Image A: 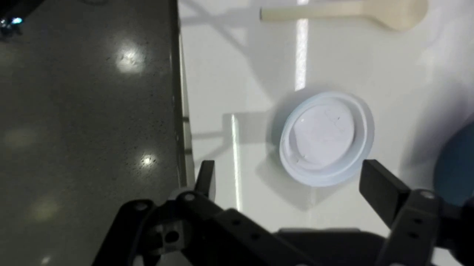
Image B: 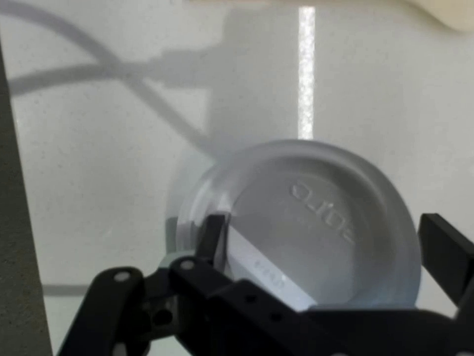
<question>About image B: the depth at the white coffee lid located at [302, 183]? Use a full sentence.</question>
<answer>The distance from the camera to the white coffee lid located at [302, 183] is 16.5 cm.</answer>
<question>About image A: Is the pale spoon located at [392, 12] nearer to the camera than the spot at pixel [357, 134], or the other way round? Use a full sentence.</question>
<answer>Depth-wise, of the spot at pixel [357, 134] and the pale spoon located at [392, 12], the nearer is the pale spoon located at [392, 12].</answer>
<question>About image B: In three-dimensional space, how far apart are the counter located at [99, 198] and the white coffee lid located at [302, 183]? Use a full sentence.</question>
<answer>The straight-line distance between the counter located at [99, 198] and the white coffee lid located at [302, 183] is 8.7 cm.</answer>
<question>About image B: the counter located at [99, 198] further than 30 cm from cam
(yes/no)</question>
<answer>No.</answer>
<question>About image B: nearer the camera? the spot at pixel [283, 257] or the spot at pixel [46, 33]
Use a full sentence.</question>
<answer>Looking at the spot at pixel [283, 257] and the spot at pixel [46, 33], what sits nearer the lens is the spot at pixel [46, 33].</answer>
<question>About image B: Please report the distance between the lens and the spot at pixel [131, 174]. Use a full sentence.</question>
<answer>The estimated depth of the spot at pixel [131, 174] from the camera is 15.2 cm.</answer>
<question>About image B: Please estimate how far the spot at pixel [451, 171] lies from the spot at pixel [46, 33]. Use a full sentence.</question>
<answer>The distance separating the spot at pixel [451, 171] and the spot at pixel [46, 33] is roughly 19.3 cm.</answer>
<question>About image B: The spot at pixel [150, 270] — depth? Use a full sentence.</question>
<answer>The distance between the lens and the spot at pixel [150, 270] is 16.3 cm.</answer>
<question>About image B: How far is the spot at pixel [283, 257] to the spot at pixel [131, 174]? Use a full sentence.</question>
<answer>The actual distance between the spot at pixel [283, 257] and the spot at pixel [131, 174] is close to 7.9 cm.</answer>
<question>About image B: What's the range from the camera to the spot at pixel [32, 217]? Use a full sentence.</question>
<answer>Along the camera's viewing axis, the spot at pixel [32, 217] is 14.8 cm out.</answer>
